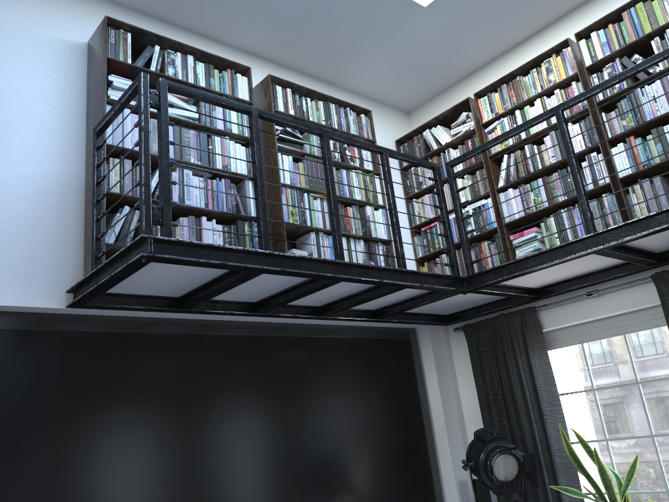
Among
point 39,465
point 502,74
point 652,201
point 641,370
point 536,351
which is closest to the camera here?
point 39,465

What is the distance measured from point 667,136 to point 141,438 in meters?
3.63

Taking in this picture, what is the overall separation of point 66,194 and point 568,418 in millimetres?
3753

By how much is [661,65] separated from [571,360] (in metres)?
2.14

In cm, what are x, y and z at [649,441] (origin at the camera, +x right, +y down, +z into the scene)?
(209, 127, 410)

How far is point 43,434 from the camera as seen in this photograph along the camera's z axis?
10.1ft

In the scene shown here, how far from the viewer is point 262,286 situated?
3.57 m

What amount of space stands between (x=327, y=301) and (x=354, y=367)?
2.28 feet

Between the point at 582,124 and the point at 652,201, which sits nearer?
the point at 652,201

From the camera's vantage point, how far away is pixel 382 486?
4423 mm

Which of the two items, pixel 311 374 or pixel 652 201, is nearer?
pixel 652 201

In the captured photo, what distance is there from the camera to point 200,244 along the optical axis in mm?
2765

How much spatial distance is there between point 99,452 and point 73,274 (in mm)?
951

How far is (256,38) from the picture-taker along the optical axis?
4.54 metres

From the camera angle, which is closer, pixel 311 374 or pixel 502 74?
pixel 311 374

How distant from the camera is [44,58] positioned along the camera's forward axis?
3563 millimetres

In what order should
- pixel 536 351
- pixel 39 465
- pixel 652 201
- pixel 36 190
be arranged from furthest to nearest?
pixel 536 351 > pixel 652 201 > pixel 36 190 > pixel 39 465

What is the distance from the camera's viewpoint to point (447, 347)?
5190mm

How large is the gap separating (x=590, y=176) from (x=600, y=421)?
1.73m

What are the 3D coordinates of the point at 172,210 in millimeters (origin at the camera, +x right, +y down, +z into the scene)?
(-957, -240, 3586)

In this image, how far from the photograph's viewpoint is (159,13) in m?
4.16

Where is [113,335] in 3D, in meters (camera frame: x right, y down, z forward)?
(-1.25, 0.48, 3.46)

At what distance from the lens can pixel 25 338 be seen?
315 centimetres
